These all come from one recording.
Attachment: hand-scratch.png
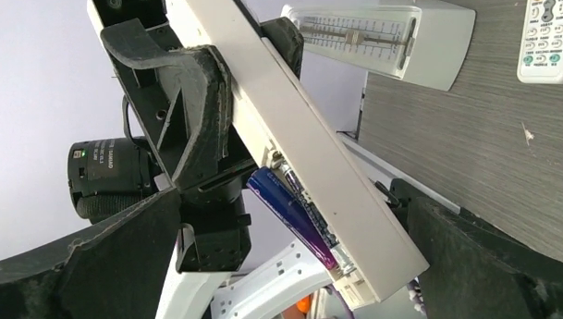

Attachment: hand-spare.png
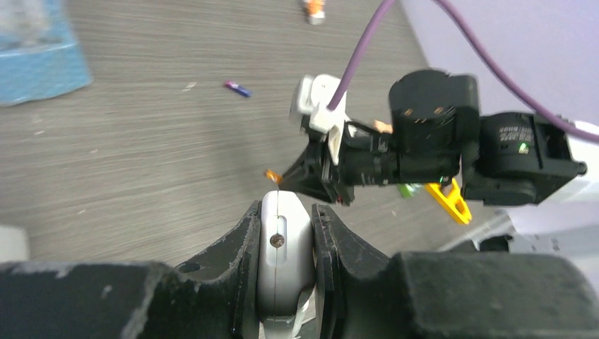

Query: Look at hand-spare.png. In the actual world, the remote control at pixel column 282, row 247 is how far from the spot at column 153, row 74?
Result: 0.414 m.
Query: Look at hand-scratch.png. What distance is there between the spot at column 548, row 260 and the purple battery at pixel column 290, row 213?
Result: 0.079 m.
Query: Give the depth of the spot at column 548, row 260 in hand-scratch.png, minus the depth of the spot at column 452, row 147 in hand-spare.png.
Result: -0.185 m.
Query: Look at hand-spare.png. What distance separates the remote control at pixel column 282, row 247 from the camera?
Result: 0.106 m.
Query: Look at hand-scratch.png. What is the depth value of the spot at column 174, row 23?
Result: 0.176 m.
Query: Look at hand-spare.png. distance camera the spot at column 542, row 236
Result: 0.453 m.
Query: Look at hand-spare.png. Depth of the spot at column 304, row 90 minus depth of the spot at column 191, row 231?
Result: -0.116 m.
